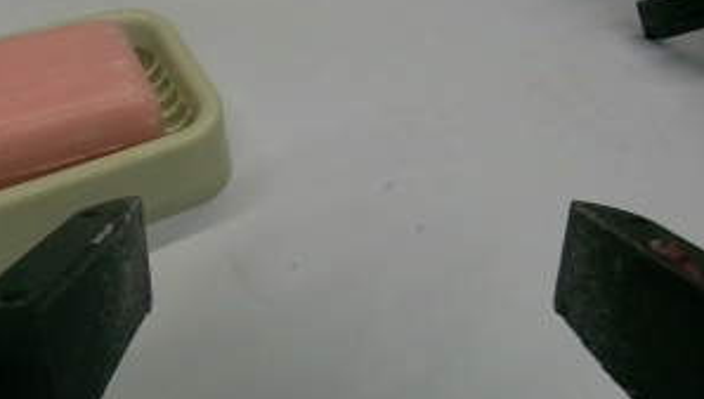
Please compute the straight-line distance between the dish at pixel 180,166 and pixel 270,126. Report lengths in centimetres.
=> Around 5.8 cm, point to point.
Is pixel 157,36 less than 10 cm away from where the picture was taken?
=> no
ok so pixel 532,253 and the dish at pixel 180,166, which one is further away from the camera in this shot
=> Pixel 532,253 is more distant.
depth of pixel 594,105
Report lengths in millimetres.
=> Pixel 594,105 sits about 260 mm away.
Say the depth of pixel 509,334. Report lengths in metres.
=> Close to 0.177 m.
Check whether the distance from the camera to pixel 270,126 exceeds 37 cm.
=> no
